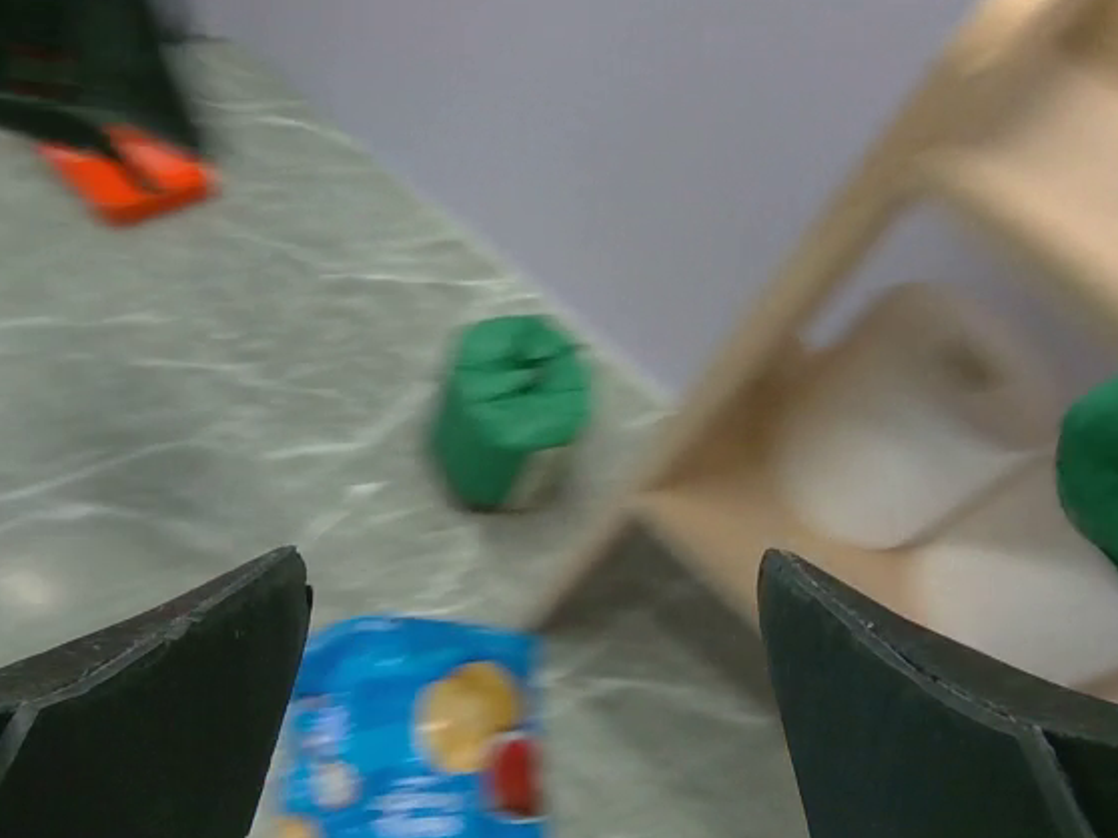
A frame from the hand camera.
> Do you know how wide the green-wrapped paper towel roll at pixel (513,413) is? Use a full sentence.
The true width of the green-wrapped paper towel roll at pixel (513,413) is 10.4 cm.
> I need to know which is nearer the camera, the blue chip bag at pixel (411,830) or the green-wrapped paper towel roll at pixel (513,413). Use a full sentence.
In the comparison between the blue chip bag at pixel (411,830) and the green-wrapped paper towel roll at pixel (513,413), the closer to the camera is the blue chip bag.
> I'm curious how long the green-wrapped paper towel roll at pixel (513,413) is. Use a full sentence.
Measured along its longest side, the green-wrapped paper towel roll at pixel (513,413) is about 15.0 cm.
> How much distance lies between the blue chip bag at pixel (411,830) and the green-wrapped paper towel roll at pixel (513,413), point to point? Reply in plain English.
Straight-line distance, the blue chip bag at pixel (411,830) to the green-wrapped paper towel roll at pixel (513,413): 26.6 cm.
